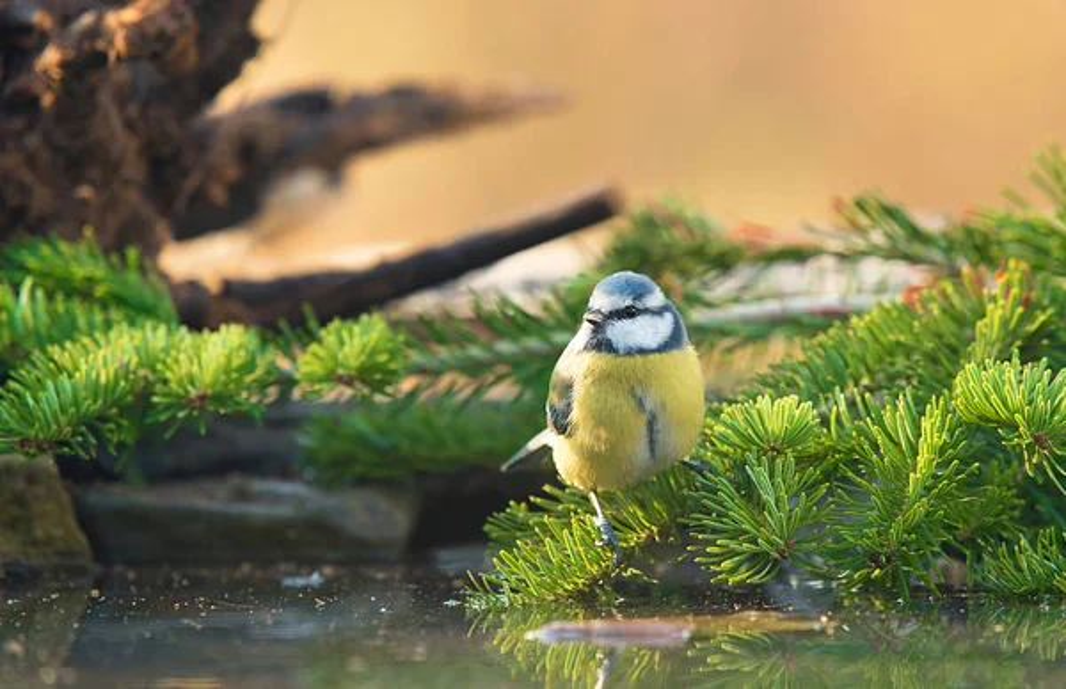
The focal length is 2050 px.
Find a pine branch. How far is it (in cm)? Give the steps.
Location: (418, 435)
Endpoints: (306, 450), (542, 418)
Size in the image = √((542 - 306)² + (450 - 418)²) = 238 px
Actual size ≈ 9.5 cm
Distance = focal length × actual size / size in the image = 2050 × 9.5 / 238 = 81.8 cm
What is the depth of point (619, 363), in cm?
68.0
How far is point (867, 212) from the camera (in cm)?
79.8
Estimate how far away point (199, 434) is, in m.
0.835
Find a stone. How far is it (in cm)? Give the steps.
Location: (246, 522)
Endpoints: (82, 522), (416, 519)
Size in the image = √((416 - 82)² + (522 - 519)²) = 334 px
Actual size ≈ 13.1 cm
Distance = focal length × actual size / size in the image = 2050 × 13.1 / 334 = 80.4 cm
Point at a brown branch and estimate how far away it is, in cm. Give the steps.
Location: (391, 272)
Endpoints: (185, 322), (619, 208)
Size in the image = √((619 - 185)² + (322 - 208)²) = 449 px
Actual size ≈ 18.9 cm
Distance = focal length × actual size / size in the image = 2050 × 18.9 / 449 = 86.3 cm
